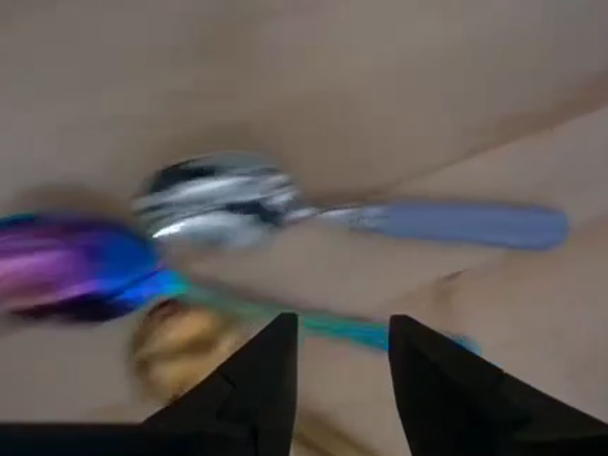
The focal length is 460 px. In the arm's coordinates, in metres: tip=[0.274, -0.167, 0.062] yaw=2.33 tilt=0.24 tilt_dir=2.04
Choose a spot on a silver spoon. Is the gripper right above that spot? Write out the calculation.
Silver spoon: at (217, 199)
Spot straight below the gripper: (290, 232)
Gap right in the image ≈ -0.026 m
Gap up in the image ≈ 0.015 m
Image right, in the arm's axes = (cos(yaw), sin(yaw)) = (cos(2.33), sin(2.33)) = (-0.688, 0.725)
Image up, in the arm's axes = (-sin(yaw), cos(yaw)) = (-0.725, -0.688)
Move = gap right · image right + gap up · image up = -0.026 · (-0.688, 0.725) + 0.015 · (-0.725, -0.688) = (0.007, -0.029) m
Target = tip + move = (0.274, -0.167) + (0.007, -0.029) = (0.281, -0.196) m
Length of the move = √(0.007² + (-0.029)²) = 0.030 m
Lined up (within 0.02 m)? 0.030 ≥ 0.02, so no
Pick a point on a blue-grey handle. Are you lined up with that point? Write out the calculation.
Blue-grey handle: at (494, 225)
Spot straight below the gripper: (290, 232)
Gap right in the image ≈ 0.083 m
Gap up in the image ≈ -0.001 m
Image right, in the arm's axes = (cos(yaw), sin(yaw)) = (cos(2.33), sin(2.33)) = (-0.688, 0.725)
Image up, in the arm's axes = (-sin(yaw), cos(yaw)) = (-0.725, -0.688)
Move = gap right · image right + gap up · image up = 0.083 · (-0.688, 0.725) + (-0.001) · (-0.725, -0.688) = (-0.056, 0.061) m
Target = tip + move = (0.274, -0.167) + (-0.056, 0.061) = (0.218, -0.106) m
Length of the move = √((-0.056)² + 0.061²) = 0.083 m
Lined up (within 0.02 m)? 0.083 ≥ 0.02, so no
